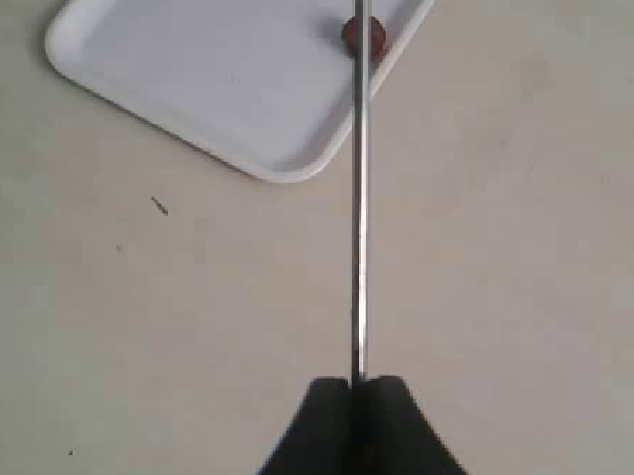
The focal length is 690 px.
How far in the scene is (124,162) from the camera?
0.410 metres

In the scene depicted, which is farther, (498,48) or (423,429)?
(498,48)

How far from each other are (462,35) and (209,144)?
0.556 ft

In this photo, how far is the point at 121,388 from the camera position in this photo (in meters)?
0.361

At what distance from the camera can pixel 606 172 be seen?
38.6 cm

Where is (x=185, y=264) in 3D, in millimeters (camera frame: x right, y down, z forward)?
(-72, 15, 384)

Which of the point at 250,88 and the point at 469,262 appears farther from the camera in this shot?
the point at 250,88

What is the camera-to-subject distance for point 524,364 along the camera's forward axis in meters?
0.350

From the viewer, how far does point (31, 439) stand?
355 mm

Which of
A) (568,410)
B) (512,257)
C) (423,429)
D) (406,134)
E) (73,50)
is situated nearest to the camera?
(423,429)

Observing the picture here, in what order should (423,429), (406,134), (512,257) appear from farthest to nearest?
(406,134) > (512,257) > (423,429)

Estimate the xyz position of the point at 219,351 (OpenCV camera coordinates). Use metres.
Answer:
(-0.051, 0.059, 0.364)

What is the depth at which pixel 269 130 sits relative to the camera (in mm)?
409

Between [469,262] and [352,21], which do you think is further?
[352,21]

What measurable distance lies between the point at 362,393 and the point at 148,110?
1.114 feet

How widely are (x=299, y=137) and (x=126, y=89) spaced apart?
0.111m

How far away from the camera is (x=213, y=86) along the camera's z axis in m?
0.423

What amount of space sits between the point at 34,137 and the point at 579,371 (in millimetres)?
333

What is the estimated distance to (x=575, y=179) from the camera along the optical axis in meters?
0.386

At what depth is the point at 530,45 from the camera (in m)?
0.421

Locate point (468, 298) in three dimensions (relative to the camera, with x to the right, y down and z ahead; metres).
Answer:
(0.080, 0.032, 0.365)

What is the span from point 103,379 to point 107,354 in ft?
0.043

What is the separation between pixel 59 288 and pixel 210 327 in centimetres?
8.6
